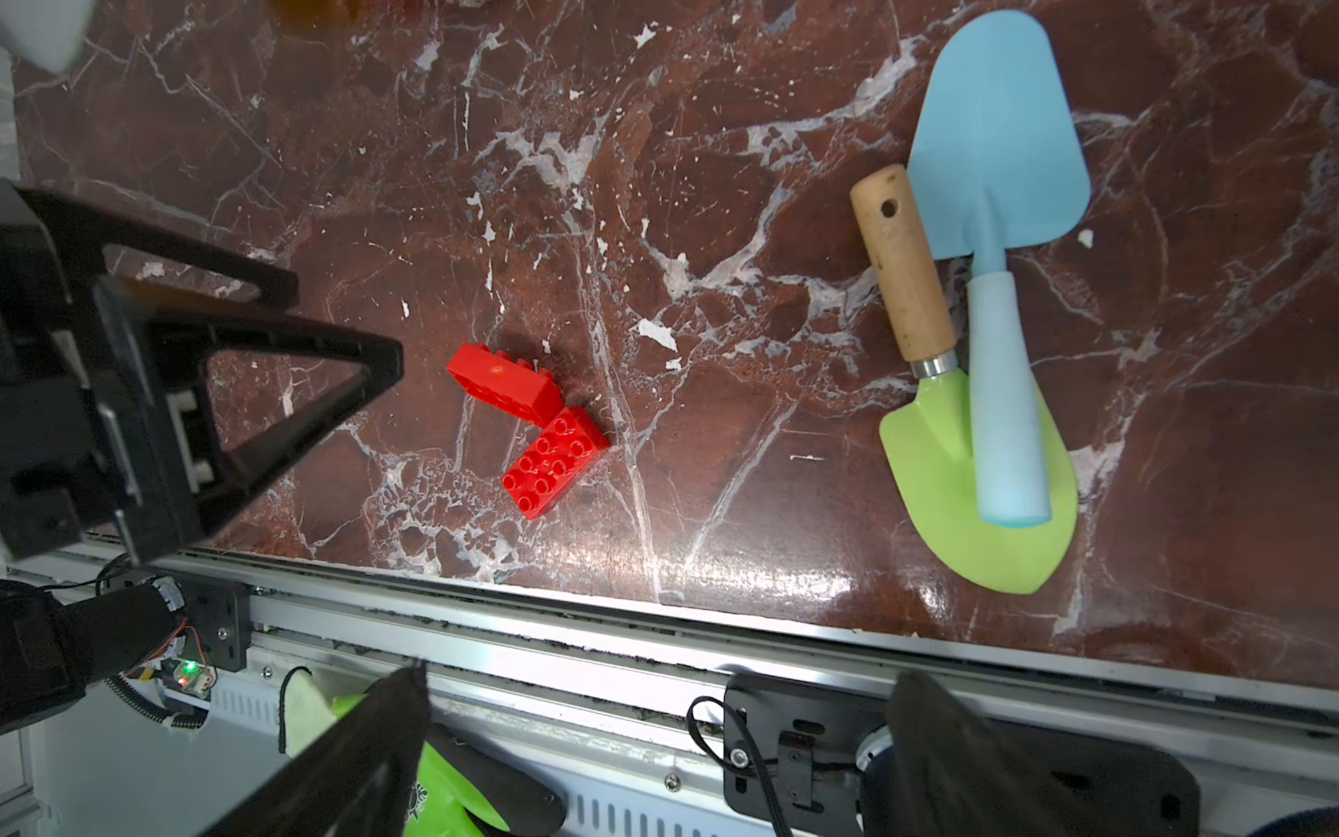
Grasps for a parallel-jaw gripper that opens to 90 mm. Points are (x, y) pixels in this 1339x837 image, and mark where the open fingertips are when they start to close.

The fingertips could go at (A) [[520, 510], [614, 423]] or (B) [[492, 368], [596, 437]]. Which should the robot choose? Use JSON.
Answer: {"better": "A", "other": "too_narrow"}

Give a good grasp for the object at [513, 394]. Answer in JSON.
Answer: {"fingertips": [[504, 451], [584, 348]]}

